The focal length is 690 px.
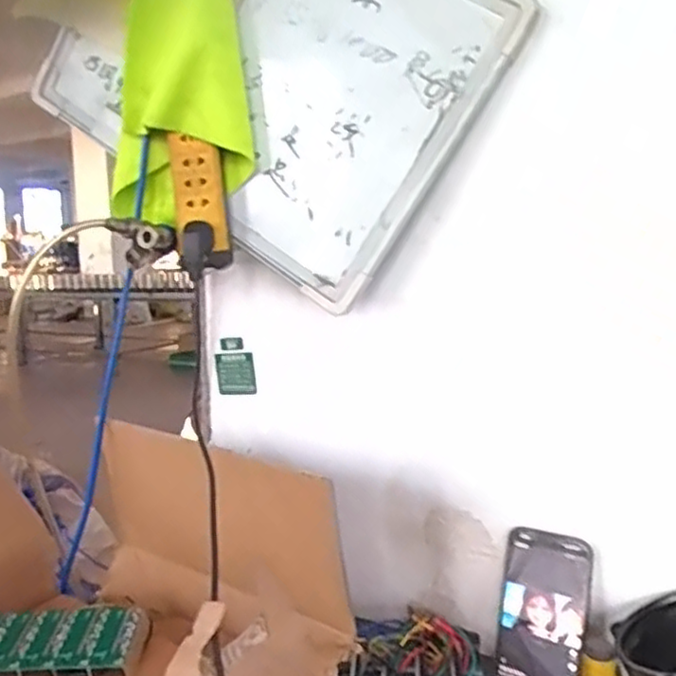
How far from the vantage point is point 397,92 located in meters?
0.711

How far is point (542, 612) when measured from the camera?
70.6 cm

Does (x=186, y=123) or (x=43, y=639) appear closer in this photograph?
(x=43, y=639)

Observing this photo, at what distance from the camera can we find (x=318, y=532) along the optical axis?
64.0 centimetres

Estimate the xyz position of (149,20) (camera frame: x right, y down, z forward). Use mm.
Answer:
(-201, -339, 709)

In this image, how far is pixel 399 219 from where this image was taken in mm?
714

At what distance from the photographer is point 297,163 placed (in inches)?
29.44

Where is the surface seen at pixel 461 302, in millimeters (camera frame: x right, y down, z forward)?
(134, -40, 775)

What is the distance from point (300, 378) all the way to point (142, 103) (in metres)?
0.383

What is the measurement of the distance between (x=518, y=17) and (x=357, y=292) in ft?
0.998

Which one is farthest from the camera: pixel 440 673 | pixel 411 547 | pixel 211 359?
pixel 211 359

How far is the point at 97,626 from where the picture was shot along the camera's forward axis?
674 mm

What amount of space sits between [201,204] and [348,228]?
0.535 feet

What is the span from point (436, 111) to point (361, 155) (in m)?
0.087

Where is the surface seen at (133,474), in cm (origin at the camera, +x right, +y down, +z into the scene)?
(-26.3, 17.5, 87.8)

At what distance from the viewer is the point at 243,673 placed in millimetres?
531

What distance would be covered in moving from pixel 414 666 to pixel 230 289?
1.556ft

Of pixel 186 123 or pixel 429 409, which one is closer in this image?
pixel 186 123

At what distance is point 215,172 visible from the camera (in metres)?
0.748

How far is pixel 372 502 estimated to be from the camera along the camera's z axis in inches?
32.04

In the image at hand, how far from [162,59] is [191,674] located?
588mm

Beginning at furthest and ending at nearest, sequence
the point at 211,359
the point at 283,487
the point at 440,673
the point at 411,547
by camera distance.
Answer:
the point at 211,359 → the point at 411,547 → the point at 440,673 → the point at 283,487

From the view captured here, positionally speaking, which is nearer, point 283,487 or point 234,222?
point 283,487
